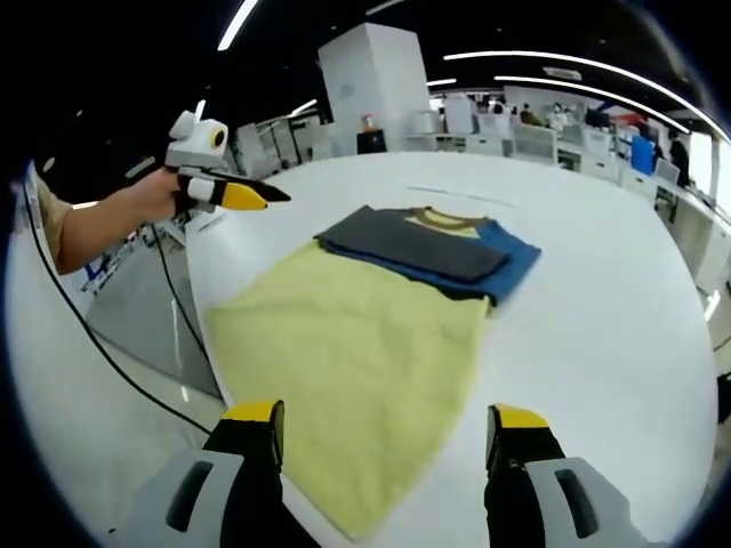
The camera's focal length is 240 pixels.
From the viewpoint of this shot, is the spot at (390, 474) under 0.07 m away?
no
From the viewpoint of this shot, is the spot at (571, 331) under 0.33 m away?
yes
From the viewpoint of this shot, is the spot at (495, 204) under 0.2 m away?
no
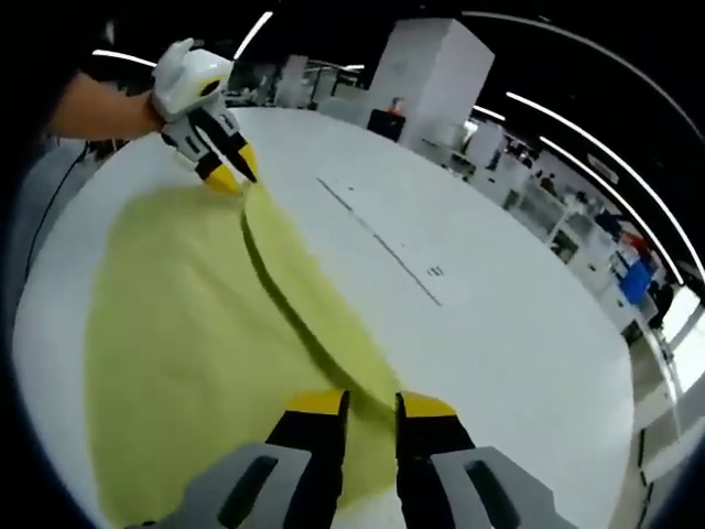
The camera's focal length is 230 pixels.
From the viewpoint of this shot, is the spot at (333, 219) under 0.1 m away?
no
From the viewpoint of this shot, is the long white strip at pixel (389, 251) under 0.2 m away?
no
From the viewpoint of this shot, is the garment at pixel (187, 342) under 0.26 m away?
yes
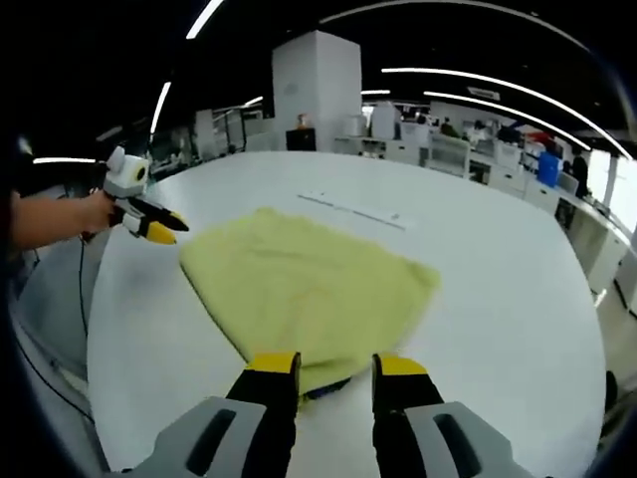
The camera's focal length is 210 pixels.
From the viewpoint of this shot, is the garment at pixel (299, 289) under 0.4 m away?
yes
From the viewpoint of this shot, is the spot at (395, 187) under 1 m away?
yes
From the viewpoint of this shot, is the spot at (255, 100) under 7 m away?
yes
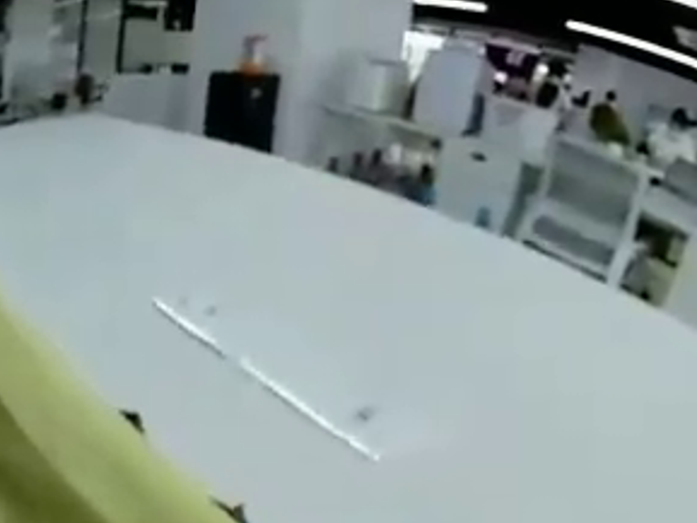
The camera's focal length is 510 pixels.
From the viewpoint of this shot, is the spot at (252, 396) under 0.9 m away?
yes
From the viewpoint of this shot, is the spot at (461, 300) under 0.3 m away?
no
From the viewpoint of this shot, is the garment at pixel (34, 516) under 0.1 m away?
no
